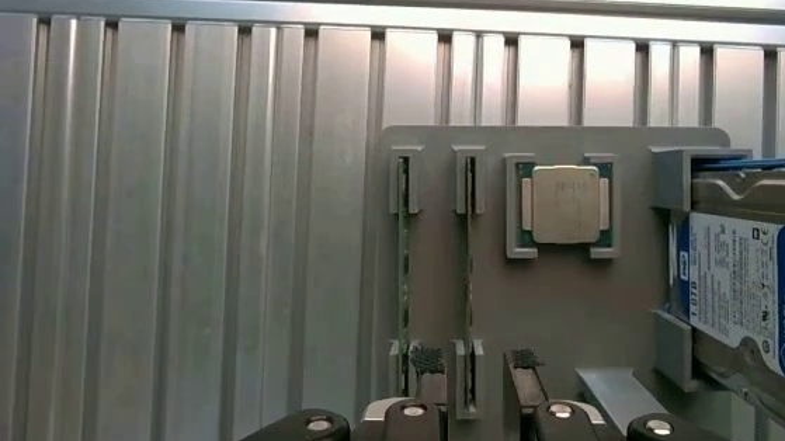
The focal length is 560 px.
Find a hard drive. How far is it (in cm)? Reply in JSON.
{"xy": [784, 292], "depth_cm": 21.3}
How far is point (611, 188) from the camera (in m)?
0.312
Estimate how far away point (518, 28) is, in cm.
33.2
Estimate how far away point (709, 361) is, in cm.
26.9
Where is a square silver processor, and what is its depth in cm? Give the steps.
Location: (566, 191)
Edge pixels: (566, 166), (566, 243)
Size in the image = 243 - 166 = 77 px
True size ≈ 4.3 cm
Distance = focal length * true size / size in the image = 560 * 4.3 / 77 = 31.3 cm
